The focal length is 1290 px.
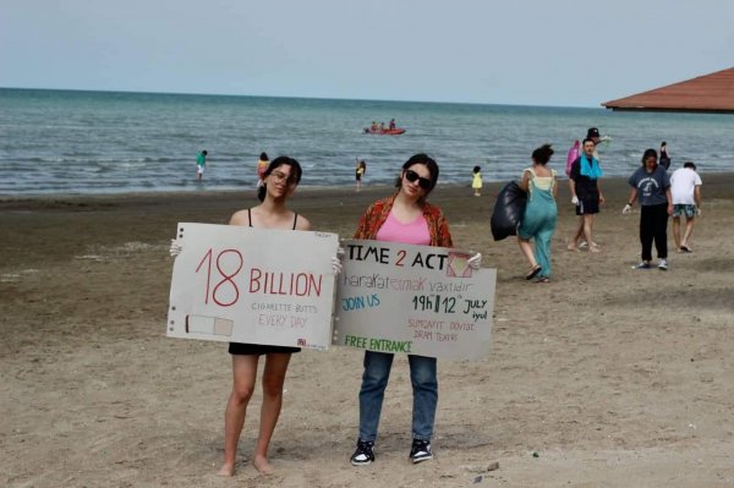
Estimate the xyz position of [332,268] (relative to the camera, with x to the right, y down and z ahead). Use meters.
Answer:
(-0.19, 0.13, 7.06)

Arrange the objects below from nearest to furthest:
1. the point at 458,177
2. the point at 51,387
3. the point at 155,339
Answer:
the point at 51,387 < the point at 155,339 < the point at 458,177

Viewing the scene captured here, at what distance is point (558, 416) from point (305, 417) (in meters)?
1.70

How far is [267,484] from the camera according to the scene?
700 centimetres

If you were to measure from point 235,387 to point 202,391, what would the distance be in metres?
2.64

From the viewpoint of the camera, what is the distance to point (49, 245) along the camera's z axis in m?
19.3

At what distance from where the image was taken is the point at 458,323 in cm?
727

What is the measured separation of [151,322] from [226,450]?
5643mm

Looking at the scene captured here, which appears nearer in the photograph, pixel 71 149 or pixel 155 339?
pixel 155 339

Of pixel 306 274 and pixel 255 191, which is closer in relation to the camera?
pixel 306 274

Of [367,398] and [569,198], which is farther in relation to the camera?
[569,198]

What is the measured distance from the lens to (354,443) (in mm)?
7957

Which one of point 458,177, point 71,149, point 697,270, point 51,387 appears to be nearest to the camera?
point 51,387

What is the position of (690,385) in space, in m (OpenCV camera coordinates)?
(2.34, 1.02, 9.30)

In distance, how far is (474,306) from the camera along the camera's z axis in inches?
287

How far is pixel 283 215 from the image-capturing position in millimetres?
7102

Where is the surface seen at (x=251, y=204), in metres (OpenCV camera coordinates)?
(-2.65, -0.90, 29.55)

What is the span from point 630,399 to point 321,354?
2.97 meters

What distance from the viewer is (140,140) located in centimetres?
6719

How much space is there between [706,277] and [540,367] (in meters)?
5.78

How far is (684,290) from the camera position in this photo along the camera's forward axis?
13.9m

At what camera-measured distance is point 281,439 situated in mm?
8141

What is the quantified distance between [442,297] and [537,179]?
7.40 m
